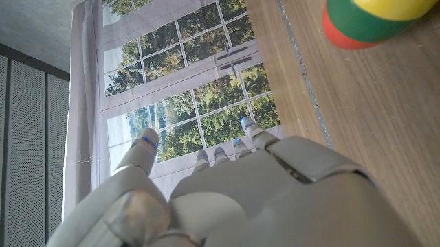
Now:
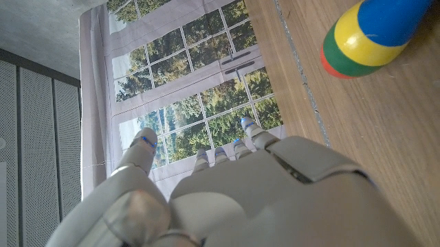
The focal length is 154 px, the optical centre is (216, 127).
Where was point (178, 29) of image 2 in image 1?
[173, 23]
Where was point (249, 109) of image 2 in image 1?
[245, 107]
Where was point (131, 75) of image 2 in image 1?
[123, 69]
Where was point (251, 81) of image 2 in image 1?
[247, 78]
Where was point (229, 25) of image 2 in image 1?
[226, 19]
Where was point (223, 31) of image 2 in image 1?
[220, 25]
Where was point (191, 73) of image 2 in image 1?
[185, 67]
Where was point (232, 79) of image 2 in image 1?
[228, 75]
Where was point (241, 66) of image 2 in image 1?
[237, 62]
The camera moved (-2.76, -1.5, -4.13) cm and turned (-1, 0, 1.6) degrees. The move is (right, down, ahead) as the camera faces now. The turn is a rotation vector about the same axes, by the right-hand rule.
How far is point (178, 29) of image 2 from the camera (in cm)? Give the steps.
Same point in image 1: (173, 23)
Lens distortion: small, but non-square pixels can throw off triangulation
Depth ≈ 73.9 cm
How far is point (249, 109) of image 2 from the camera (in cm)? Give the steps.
Same point in image 1: (245, 107)
Lens distortion: small
Corrected for the turn = (245, 107) rotated by (1, 0, -1.6) degrees = (244, 103)
Parallax in y = 103 - 109 = -6 px, too small to triangulate
Depth ≈ 61.1 cm
